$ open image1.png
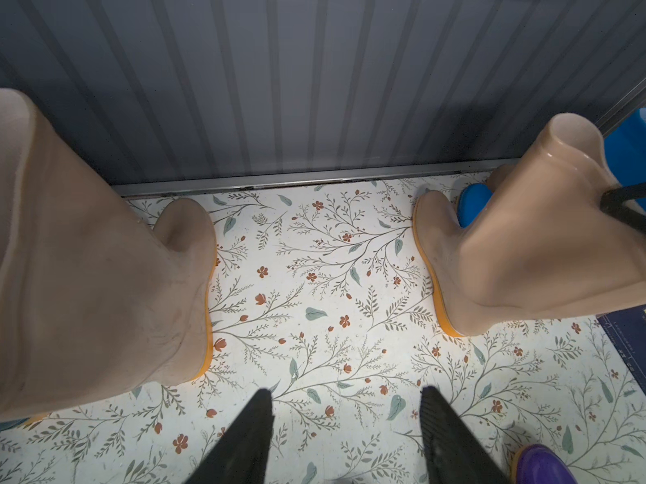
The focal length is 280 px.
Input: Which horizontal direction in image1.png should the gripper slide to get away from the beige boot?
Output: Left
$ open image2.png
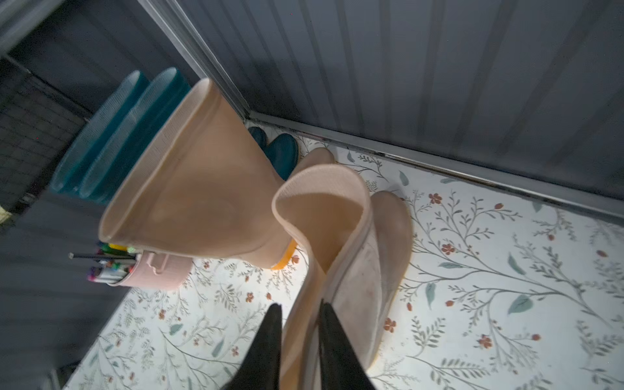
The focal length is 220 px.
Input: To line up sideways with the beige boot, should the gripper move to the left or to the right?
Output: Left
